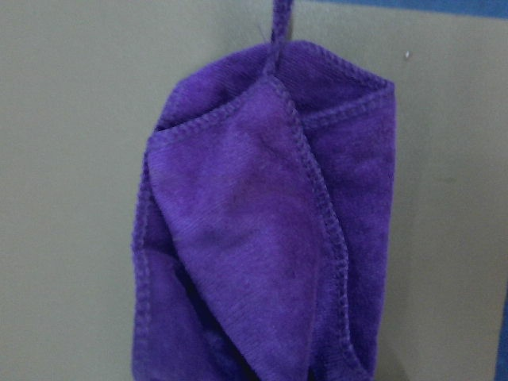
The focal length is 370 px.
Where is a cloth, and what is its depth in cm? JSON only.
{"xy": [259, 236], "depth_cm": 14.2}
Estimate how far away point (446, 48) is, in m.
0.165
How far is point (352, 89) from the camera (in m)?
0.161
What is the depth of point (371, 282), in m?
0.158
